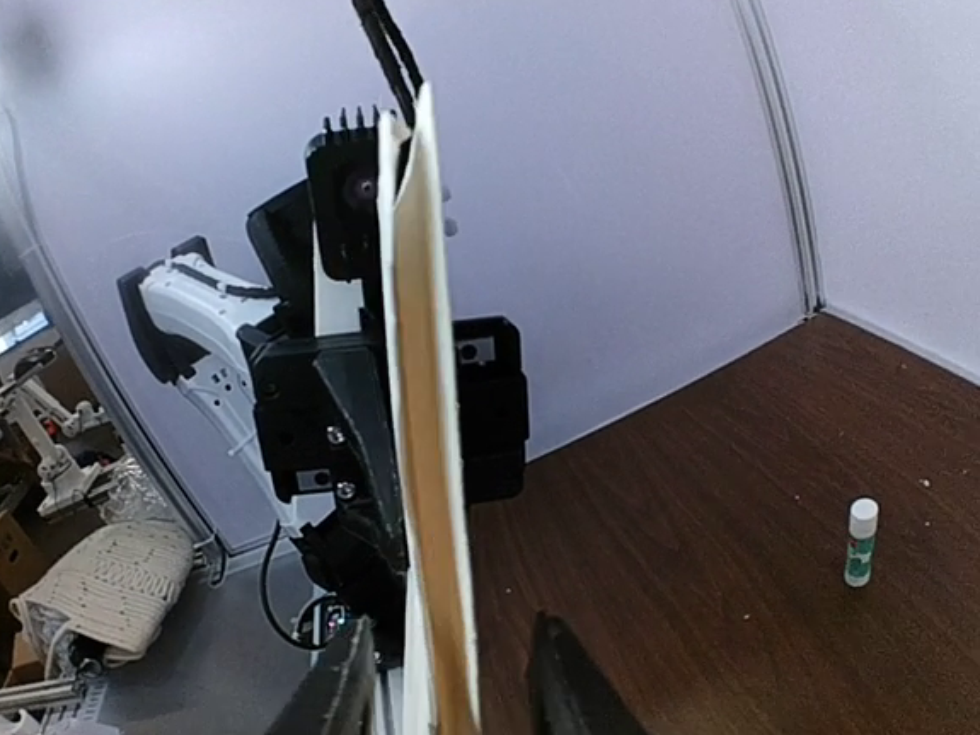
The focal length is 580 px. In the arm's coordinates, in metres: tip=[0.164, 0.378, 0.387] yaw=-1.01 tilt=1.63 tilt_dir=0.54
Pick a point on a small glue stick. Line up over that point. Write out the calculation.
Small glue stick: at (864, 509)
Spot straight below the gripper: below the image
Gap right in the image ≈ 0.244 m
Gap up in the image ≈ 0.223 m
Image right, in the arm's axes = (cos(yaw), sin(yaw)) = (cos(-1.01), sin(-1.01)) = (0.532, -0.847)
Image up, in the arm's axes = (-sin(yaw), cos(yaw)) = (0.847, 0.532)
Move = gap right × image right + gap up × image up = 0.244 × (0.532, -0.847) + 0.223 × (0.847, 0.532) = (0.319, -0.088) m
Goal = tip + move = (0.164, 0.378) + (0.319, -0.088) = (0.483, 0.290) m
Distance to move = √(0.319² + (-0.088)²) = 0.331 m
Lined up before moving (within 0.02 m)? 0.331 ≥ 0.02, so no
